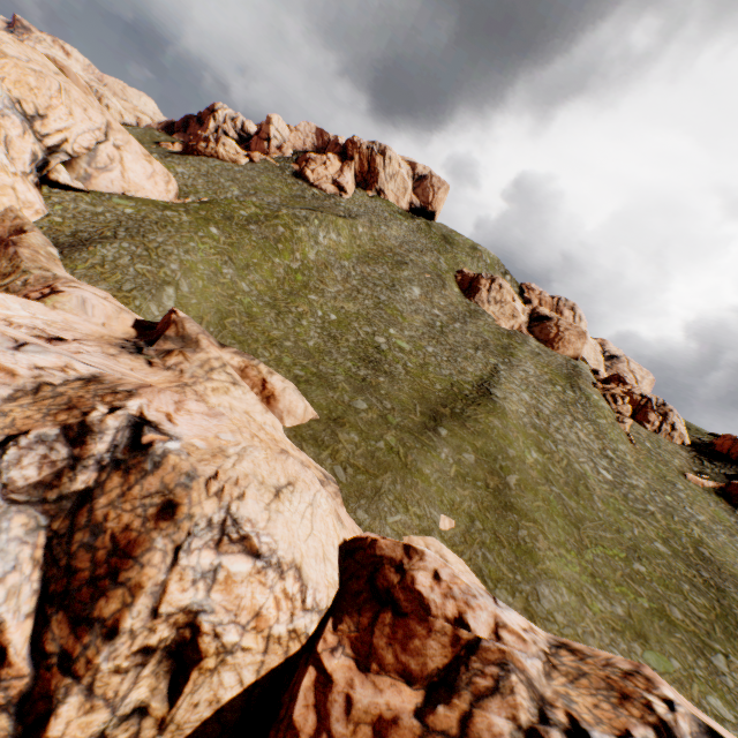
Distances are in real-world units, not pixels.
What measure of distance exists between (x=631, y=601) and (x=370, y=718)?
19499 mm

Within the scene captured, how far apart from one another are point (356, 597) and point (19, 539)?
915cm

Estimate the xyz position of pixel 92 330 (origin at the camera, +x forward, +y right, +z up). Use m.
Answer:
(20.39, -15.26, 2.13)

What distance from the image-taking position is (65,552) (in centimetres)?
909

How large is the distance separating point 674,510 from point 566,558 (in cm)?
1917

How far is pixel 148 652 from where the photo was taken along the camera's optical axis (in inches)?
336

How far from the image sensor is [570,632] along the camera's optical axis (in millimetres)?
17078

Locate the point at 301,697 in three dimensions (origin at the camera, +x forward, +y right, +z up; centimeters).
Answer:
(920, -168, -818)

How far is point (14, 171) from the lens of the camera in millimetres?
26219

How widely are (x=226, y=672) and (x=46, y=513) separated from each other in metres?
6.09

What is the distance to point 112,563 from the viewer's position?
8.84 m

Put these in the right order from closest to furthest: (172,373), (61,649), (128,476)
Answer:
(61,649) < (128,476) < (172,373)

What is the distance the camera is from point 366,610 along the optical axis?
455 inches

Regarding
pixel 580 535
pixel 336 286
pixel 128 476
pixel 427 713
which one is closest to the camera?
pixel 427 713

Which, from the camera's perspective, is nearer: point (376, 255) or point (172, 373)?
point (172, 373)

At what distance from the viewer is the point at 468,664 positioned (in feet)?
32.1

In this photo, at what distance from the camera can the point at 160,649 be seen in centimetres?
875

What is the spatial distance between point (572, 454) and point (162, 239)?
134ft

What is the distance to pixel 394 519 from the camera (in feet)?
62.9

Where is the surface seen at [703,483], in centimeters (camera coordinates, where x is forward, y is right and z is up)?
(4081, 3705, -1269)

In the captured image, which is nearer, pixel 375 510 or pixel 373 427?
pixel 375 510

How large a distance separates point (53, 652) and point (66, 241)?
28632 millimetres

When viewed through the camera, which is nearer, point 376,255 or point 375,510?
point 375,510
